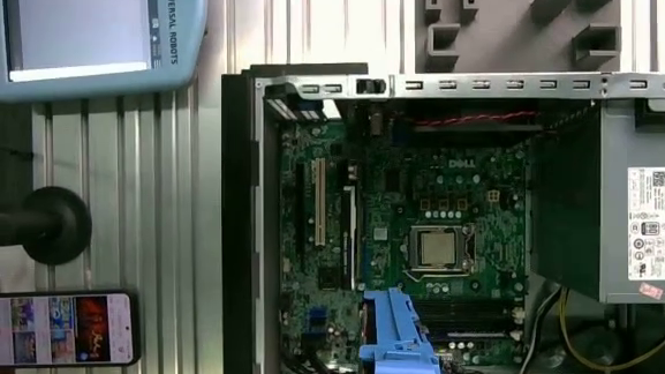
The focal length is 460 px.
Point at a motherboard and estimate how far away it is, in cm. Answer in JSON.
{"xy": [383, 214], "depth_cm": 45.7}
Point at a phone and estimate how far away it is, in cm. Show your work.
Location: (52, 329)
Edges: (68, 292), (70, 365)
Apparent size = √((70 - 68)² + (365 - 292)²) = 73 px
Actual size ≈ 7.7 cm
Depth = focal length · actual size / apparent size = 460 · 7.7 / 73 = 48.5 cm
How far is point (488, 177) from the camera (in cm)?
45.3
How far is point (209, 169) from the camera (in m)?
0.477
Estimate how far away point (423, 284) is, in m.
0.456
